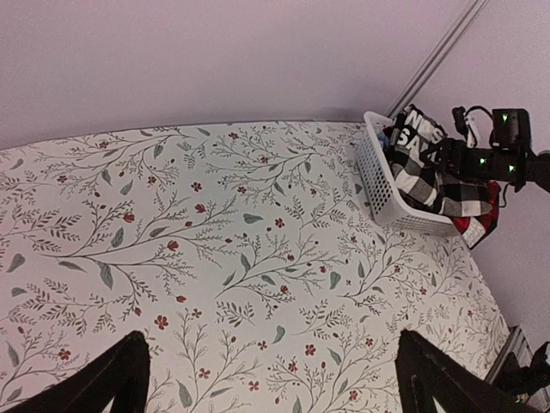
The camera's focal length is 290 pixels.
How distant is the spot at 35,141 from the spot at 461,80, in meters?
roughly 0.96 meters

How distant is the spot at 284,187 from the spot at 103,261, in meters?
roughly 0.32 meters

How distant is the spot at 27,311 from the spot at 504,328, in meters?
roughly 0.94 meters

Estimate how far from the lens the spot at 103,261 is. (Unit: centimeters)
roughly 32 centimeters

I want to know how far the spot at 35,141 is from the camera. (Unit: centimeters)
roughly 38 centimeters

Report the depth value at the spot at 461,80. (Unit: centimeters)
roughly 62 centimeters

